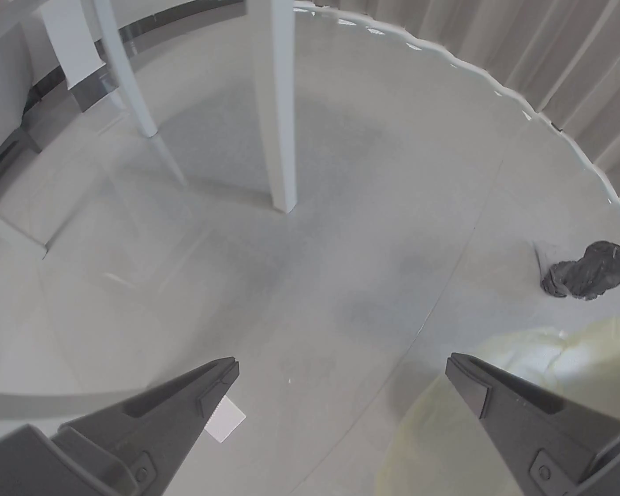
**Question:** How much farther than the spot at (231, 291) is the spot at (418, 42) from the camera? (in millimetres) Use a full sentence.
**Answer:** Taking the spot at (231, 291) as the reference, the spot at (418, 42) is farther away by 474 mm.

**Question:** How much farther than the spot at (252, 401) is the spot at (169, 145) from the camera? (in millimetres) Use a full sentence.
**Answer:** Taking the spot at (252, 401) as the reference, the spot at (169, 145) is farther away by 164 mm.

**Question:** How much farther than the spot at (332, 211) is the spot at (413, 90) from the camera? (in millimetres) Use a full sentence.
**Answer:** Taking the spot at (332, 211) as the reference, the spot at (413, 90) is farther away by 193 mm.

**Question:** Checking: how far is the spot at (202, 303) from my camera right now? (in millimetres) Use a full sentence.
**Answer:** The z-distance from the camera to the spot at (202, 303) is 283 mm.

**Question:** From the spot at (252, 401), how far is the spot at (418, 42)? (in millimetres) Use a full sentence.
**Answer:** Measured point to point, the spot at (252, 401) and the spot at (418, 42) are 1386 mm apart.

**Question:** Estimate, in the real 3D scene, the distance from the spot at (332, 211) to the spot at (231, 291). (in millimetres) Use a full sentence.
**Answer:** The spot at (231, 291) lies at a distance from the spot at (332, 211) of about 187 mm.

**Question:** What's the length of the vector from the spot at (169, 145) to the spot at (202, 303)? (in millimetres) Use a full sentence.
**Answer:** Between the spot at (169, 145) and the spot at (202, 303), the distance is 333 mm.

